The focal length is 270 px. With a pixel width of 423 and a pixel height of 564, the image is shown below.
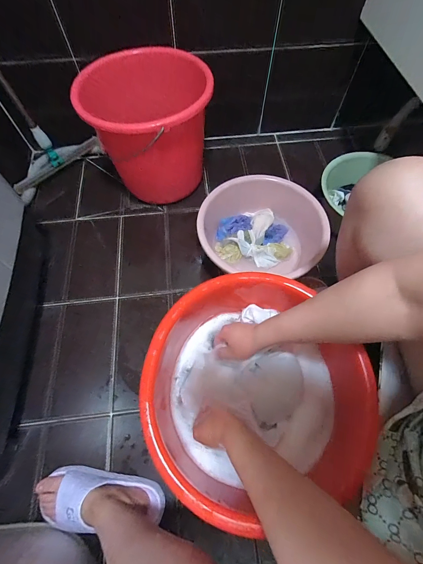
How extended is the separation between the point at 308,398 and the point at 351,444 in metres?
0.112

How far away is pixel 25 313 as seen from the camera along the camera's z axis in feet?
2.373

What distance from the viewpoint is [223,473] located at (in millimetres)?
441

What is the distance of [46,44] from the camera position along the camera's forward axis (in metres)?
0.786

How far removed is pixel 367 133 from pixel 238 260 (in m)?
0.812

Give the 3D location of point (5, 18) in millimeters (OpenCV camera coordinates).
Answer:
(-558, -713, 721)

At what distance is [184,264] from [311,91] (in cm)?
108.1

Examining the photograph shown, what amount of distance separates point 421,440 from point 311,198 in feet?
1.983

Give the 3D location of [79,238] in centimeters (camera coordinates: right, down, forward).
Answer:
(-69.4, -23.3, 141.5)

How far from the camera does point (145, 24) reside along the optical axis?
30.17 inches

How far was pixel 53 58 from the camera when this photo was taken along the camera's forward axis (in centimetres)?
81.6

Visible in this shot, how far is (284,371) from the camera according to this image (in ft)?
1.640

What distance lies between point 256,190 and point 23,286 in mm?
715

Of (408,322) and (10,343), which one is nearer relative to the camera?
(408,322)

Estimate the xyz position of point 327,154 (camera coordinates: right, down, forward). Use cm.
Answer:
(48.8, -53.3, 111.4)

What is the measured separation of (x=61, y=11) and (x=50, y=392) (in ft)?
3.378

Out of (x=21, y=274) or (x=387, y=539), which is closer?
(x=387, y=539)

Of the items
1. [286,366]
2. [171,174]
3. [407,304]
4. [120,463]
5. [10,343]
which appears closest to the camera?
[407,304]

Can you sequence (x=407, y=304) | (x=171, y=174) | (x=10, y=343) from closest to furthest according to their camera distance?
1. (x=407, y=304)
2. (x=10, y=343)
3. (x=171, y=174)

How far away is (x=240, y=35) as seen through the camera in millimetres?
885

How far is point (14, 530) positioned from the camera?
1.788ft

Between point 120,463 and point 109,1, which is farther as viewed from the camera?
point 109,1

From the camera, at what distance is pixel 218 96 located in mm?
1006
